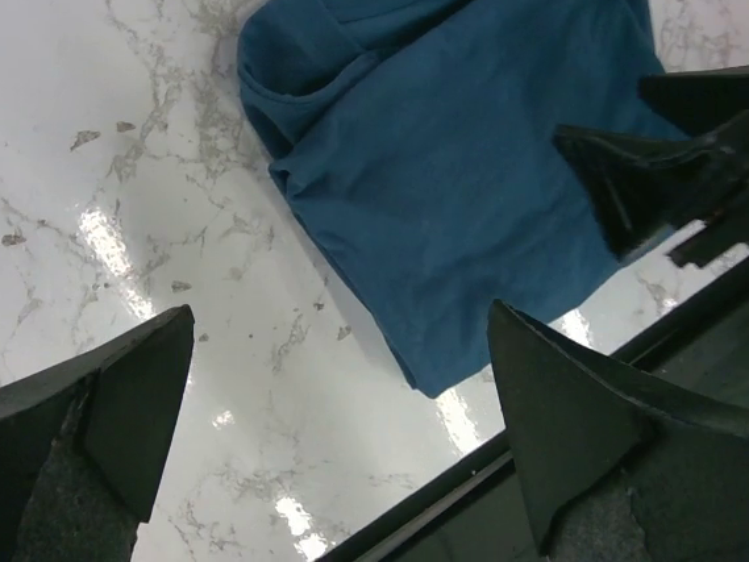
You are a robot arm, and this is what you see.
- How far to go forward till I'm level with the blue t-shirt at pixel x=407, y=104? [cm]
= 16.3
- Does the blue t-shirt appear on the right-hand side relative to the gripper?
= yes
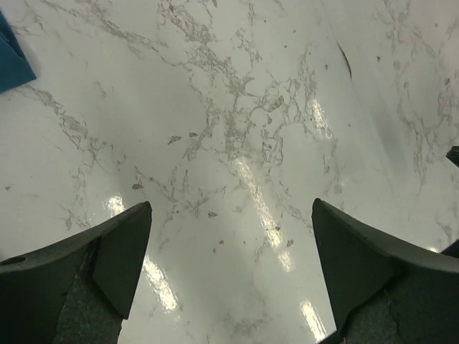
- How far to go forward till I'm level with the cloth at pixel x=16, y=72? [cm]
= 13.9
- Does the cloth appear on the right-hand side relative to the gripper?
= no
